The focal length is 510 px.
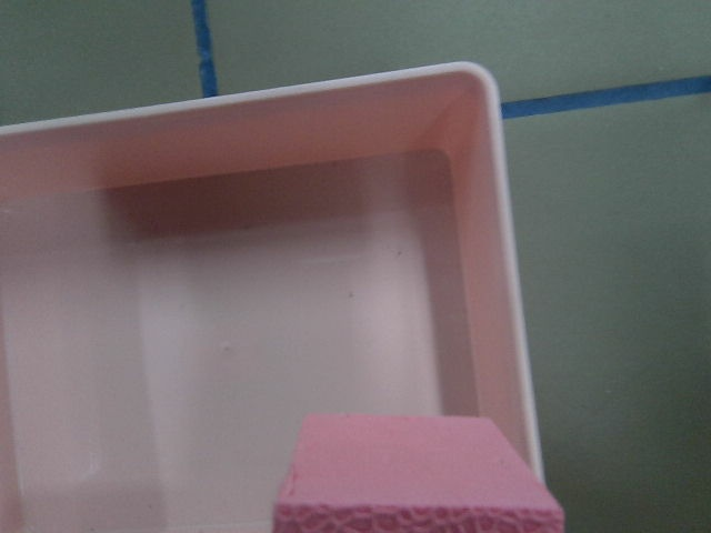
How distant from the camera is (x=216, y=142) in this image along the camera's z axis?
27.1 centimetres

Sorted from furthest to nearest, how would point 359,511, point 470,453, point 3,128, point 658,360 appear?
point 658,360 → point 3,128 → point 470,453 → point 359,511

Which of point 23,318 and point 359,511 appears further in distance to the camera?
point 23,318

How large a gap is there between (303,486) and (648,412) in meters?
0.28

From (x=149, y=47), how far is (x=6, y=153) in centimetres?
12.4

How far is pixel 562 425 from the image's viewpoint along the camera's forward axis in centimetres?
31.0

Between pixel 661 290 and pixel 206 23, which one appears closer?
pixel 661 290

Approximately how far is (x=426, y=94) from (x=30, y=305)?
0.29 metres

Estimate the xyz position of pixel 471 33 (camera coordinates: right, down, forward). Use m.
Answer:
(0.071, -0.143, 0.318)

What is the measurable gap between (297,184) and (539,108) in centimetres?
15.6

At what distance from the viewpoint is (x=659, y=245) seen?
30.6cm

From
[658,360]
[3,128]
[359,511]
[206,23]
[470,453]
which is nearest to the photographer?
[359,511]

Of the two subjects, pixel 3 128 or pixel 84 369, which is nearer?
pixel 3 128

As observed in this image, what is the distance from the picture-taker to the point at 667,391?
0.30m

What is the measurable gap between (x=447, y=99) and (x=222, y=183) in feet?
0.52

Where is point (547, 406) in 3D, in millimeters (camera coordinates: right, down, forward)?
(115, 86, 310)

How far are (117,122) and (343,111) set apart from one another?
0.10 m

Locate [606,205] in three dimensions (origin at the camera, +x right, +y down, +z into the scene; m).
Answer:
(0.150, -0.035, 0.309)

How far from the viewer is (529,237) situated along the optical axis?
0.31 meters

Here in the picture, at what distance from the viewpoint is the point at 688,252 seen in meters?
0.30

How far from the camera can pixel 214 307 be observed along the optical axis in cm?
32.8

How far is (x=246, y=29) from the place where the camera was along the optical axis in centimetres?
33.1

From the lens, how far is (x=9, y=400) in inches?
13.39
